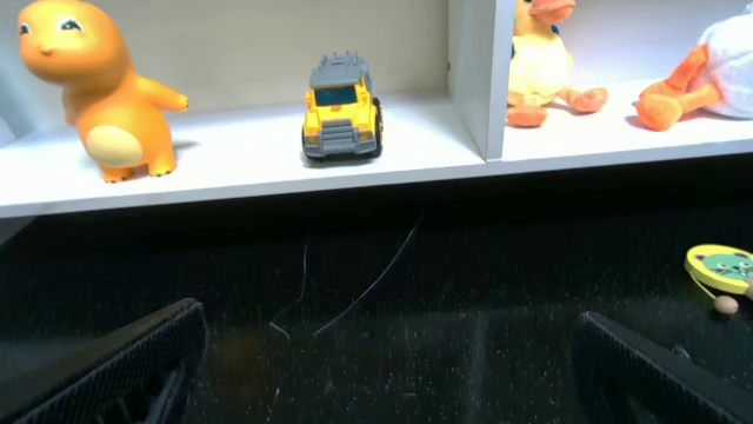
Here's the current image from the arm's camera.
Prompt: Give your best guess for how wide the yellow truck is. Measure in cm. Return JSON.
Response: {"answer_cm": 6.0}

Prompt: Please report the distance between the lens and the yellow duck. Measure in cm. Return JSON.
Response: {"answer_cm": 34.3}

Prompt: need distance the wooden handle near column 751, row 290 to the yellow truck near column 342, row 108
Measure in cm. Return JSON.
Response: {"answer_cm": 33.7}

